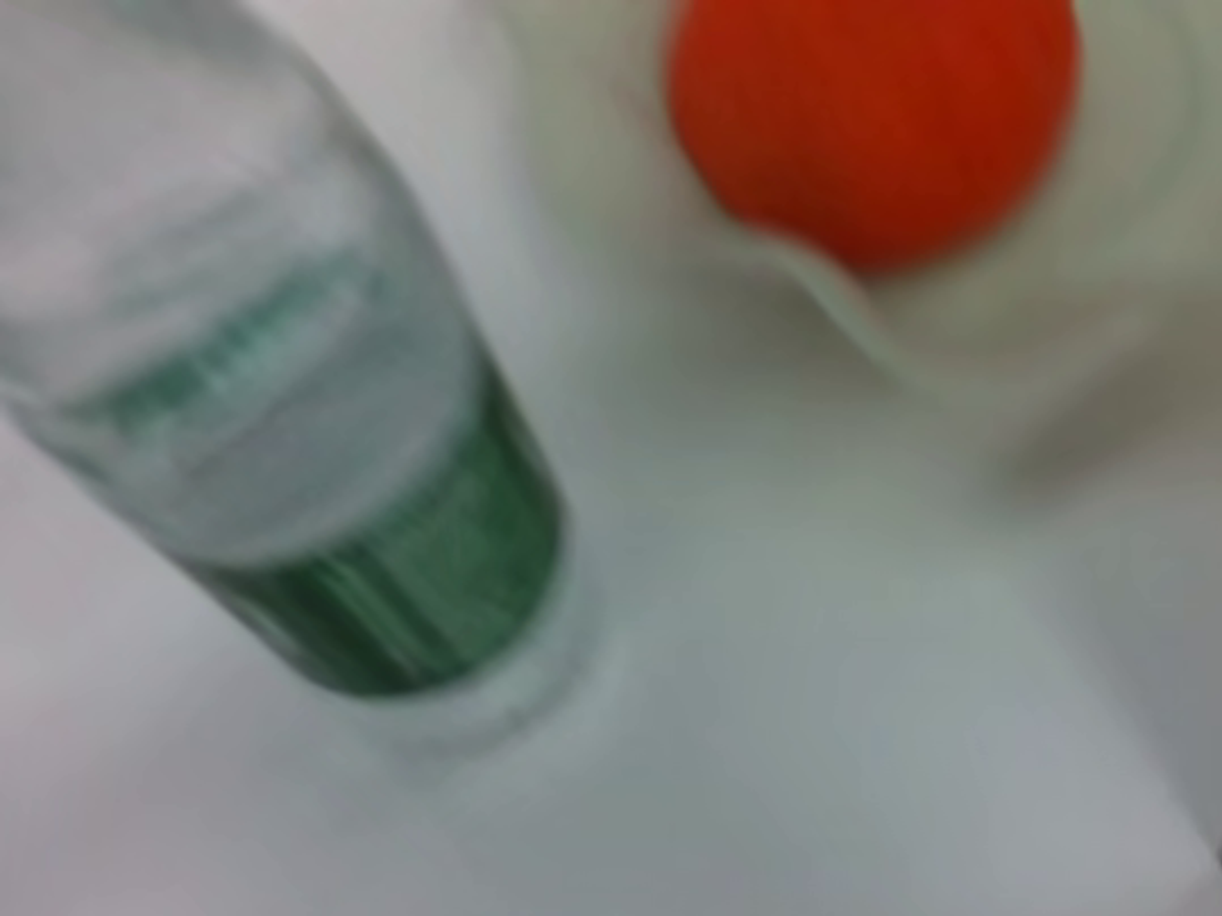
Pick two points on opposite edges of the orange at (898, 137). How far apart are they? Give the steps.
Real size ≈ 7.7 cm
Opposite edges: (676, 137), (1059, 137)
Size in pixels = 1059 - 676 = 383 px
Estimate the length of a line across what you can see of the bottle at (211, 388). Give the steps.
Real size ≈ 5.4 cm
Opposite edges: (63, 463), (448, 270)
Size in pixels = sqrt((448 - 63)^2 + (463 - 270)^2) = 431 px
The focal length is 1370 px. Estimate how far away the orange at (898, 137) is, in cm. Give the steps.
Distance from the camera = focal length * real size / size in pixels = 1370 * 7.7 / 383 = 27.5 cm
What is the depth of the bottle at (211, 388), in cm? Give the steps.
Distance from the camera = focal length * real size / size in pixels = 1370 * 5.4 / 431 = 17.2 cm
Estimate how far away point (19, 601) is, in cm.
28.8
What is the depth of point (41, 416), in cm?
16.7
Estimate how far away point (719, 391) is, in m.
0.29
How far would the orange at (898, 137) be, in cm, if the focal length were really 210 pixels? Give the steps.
Distance from the camera = focal length * real size / size in pixels = 210 * 7.7 / 383 = 4.2 cm
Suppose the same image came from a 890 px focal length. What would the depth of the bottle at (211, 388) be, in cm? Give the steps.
Distance from the camera = focal length * real size / size in pixels = 890 * 5.4 / 431 = 11.2 cm
